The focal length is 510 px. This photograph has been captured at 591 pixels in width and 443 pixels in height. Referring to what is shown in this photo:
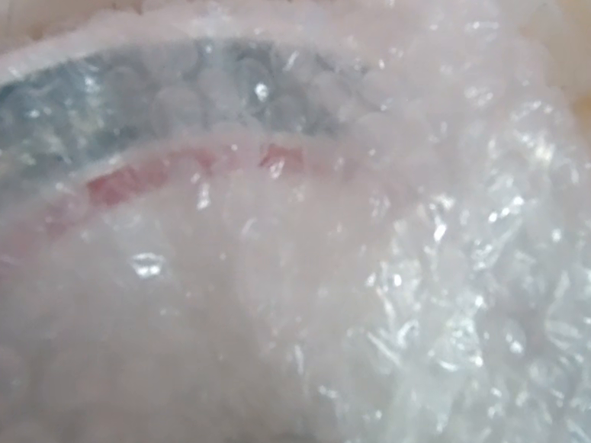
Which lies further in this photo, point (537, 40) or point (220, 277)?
point (537, 40)

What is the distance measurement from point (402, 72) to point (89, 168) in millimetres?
67

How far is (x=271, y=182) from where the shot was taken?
3.99 inches

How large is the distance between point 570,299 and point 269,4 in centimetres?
8.8

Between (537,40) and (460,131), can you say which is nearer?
(460,131)

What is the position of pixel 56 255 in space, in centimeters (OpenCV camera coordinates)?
(-4.2, 0.5, 9.3)

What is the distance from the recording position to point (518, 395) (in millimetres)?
105

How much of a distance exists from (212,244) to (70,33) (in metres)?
0.044

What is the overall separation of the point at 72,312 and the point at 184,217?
25mm

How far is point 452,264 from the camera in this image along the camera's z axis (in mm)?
104

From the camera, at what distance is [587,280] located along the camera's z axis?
4.35 inches

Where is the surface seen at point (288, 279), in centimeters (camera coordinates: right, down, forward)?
(-0.1, 1.0, 10.1)

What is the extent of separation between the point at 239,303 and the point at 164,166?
28 millimetres

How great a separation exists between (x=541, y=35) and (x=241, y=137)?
115 mm

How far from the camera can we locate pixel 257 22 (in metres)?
0.104

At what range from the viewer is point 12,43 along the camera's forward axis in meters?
0.097

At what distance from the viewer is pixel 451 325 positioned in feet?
0.339

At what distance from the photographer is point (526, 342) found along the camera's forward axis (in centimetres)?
10.6

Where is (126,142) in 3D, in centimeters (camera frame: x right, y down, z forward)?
(-3.1, -1.4, 9.7)

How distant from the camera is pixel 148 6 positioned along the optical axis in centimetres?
10.6

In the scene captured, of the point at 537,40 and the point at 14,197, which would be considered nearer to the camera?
the point at 14,197
